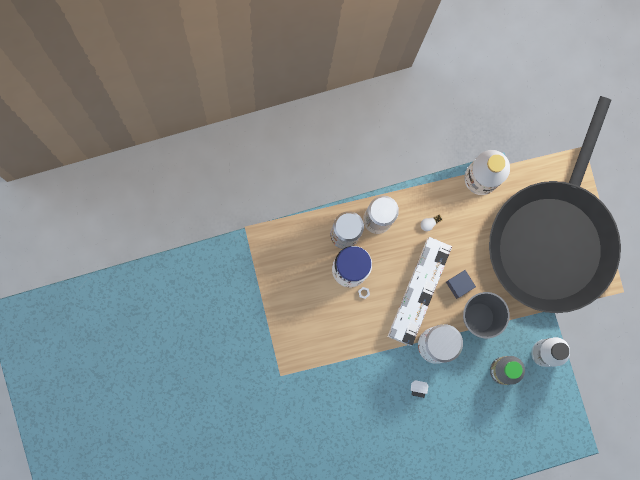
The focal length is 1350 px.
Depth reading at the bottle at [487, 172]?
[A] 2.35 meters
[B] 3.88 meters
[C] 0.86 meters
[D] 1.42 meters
A
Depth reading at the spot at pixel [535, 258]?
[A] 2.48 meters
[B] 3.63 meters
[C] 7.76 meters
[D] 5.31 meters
A
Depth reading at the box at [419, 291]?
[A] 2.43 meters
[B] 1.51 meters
A
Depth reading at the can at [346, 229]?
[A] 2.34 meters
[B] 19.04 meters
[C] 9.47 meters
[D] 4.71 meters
A
